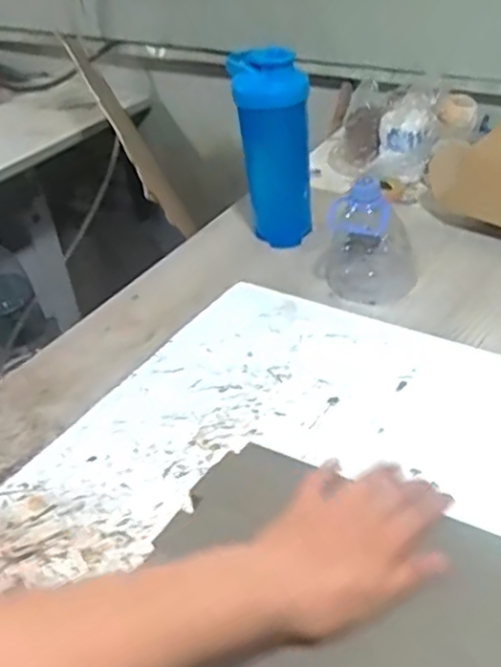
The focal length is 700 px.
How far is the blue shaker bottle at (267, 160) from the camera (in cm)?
84.9
